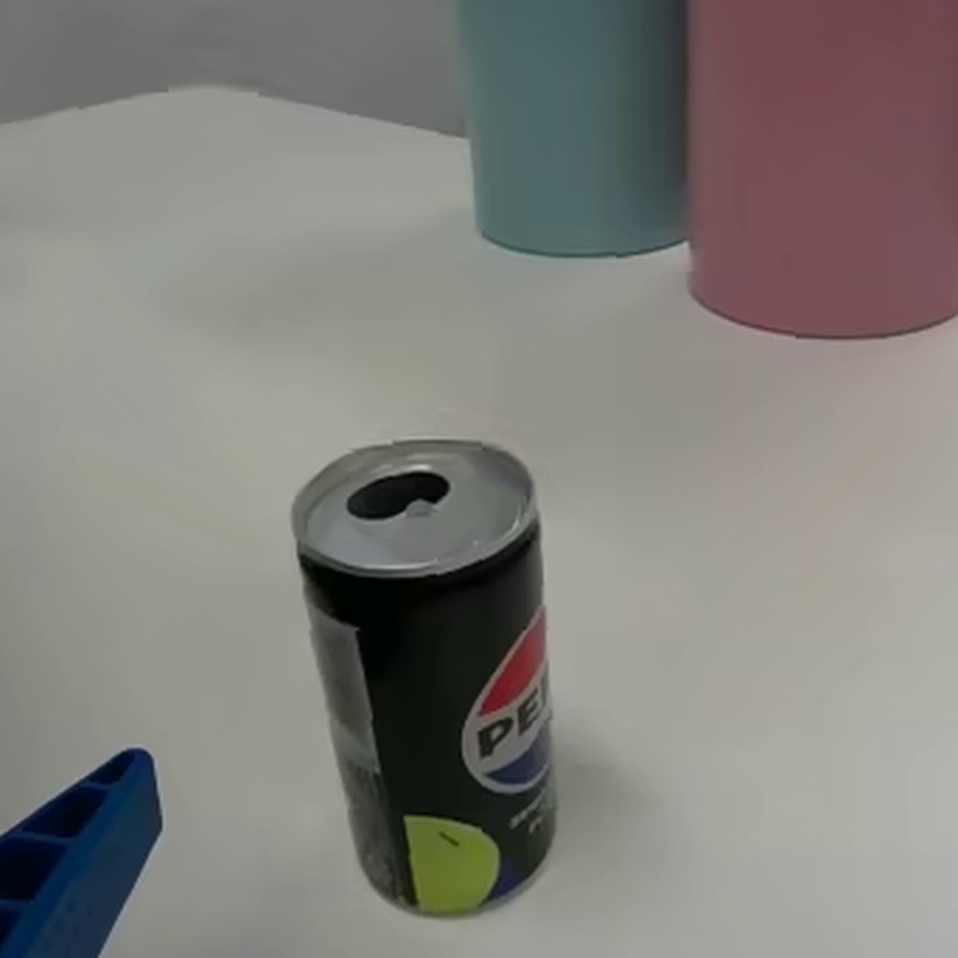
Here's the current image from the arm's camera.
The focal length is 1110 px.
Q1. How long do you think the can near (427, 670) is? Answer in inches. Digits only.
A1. 4.5

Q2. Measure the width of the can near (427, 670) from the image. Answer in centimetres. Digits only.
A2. 4.9

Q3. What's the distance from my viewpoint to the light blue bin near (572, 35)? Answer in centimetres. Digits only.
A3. 59.3

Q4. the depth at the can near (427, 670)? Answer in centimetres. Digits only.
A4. 22.5

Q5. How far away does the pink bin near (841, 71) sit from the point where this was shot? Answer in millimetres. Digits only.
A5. 479

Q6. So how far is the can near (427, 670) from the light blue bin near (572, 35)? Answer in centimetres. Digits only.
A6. 45.9

